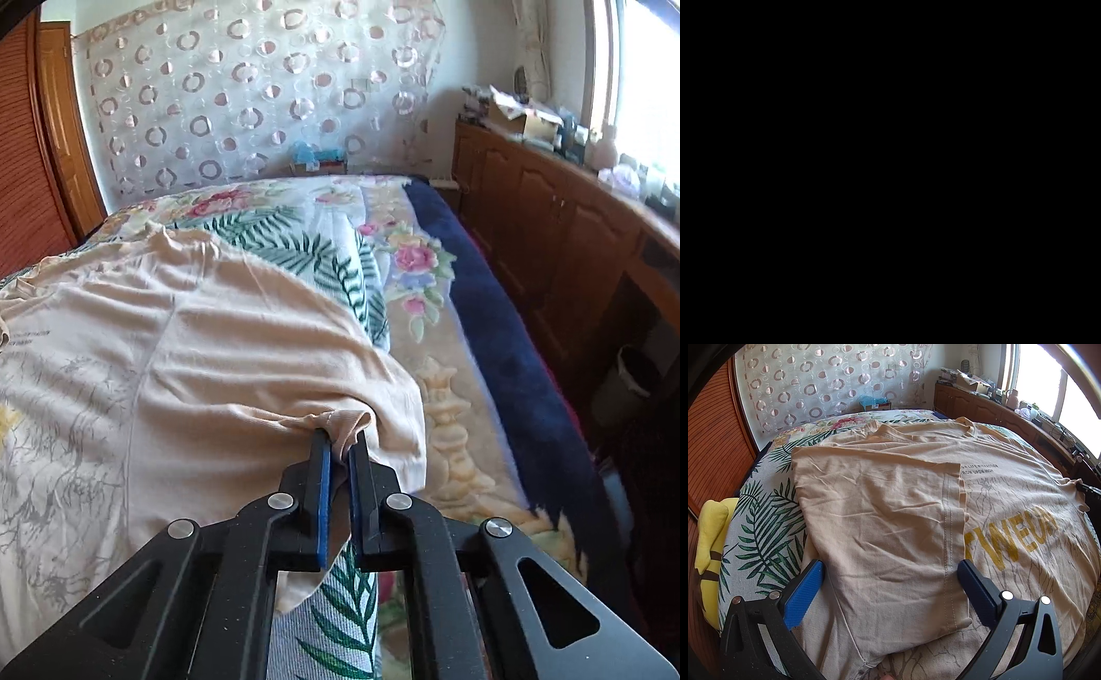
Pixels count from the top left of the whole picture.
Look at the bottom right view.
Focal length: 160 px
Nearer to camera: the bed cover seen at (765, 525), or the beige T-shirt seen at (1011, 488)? The bed cover.
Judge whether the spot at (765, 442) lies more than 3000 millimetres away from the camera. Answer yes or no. No.
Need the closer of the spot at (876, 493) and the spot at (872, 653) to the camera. The spot at (872, 653).
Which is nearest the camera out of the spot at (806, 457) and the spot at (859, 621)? The spot at (859, 621).
